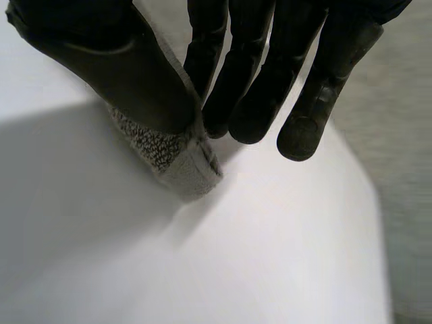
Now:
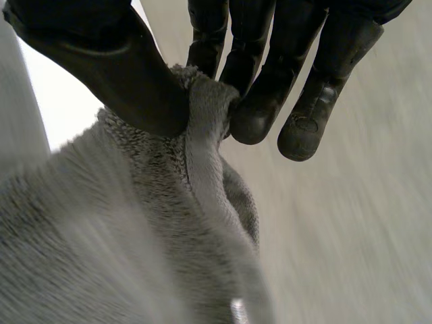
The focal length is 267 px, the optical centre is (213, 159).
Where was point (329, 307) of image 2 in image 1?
[359, 154]
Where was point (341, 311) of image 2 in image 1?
[371, 155]
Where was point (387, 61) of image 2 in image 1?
out of view
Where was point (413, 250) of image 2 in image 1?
out of view
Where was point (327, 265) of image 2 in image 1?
[355, 116]
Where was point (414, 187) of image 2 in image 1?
out of view
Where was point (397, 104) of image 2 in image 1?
out of view
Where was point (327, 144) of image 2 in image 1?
out of view
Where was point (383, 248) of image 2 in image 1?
[411, 87]
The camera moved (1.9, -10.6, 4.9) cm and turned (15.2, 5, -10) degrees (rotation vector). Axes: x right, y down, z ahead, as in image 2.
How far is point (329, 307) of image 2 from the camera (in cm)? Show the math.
Same point in image 1: (359, 154)
Lens distortion: small
With the camera's turn undone = (359, 154) rotated by (-15.2, -5, 10) degrees = (328, 248)
Shift in y = 248 - 307 = -59 px
Pixels from centre = 248 - 159 = 89 px
Depth = (focal length × move down - pixels from centre × move ahead) / shift = (267 × (-10.6) - 89 × 4.9) / (-59) = (-2830.2 - 436.1) / (-59) = -3266.3 / (-59) = 55.4 cm
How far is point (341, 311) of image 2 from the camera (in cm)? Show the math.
Same point in image 1: (371, 155)
Lens distortion: small
With the camera's turn undone = (371, 155) rotated by (-15.2, -5, 10) degrees = (339, 251)
Shift in y = 251 - 311 = -60 px
Pixels from centre = 251 - 159 = 92 px
Depth = (focal length × move down - pixels from centre × move ahead) / shift = (267 × (-10.6) - 92 × 4.9) / (-60) = (-2830.2 - 450.8) / (-60) = -3281 / (-60) = 54.7 cm
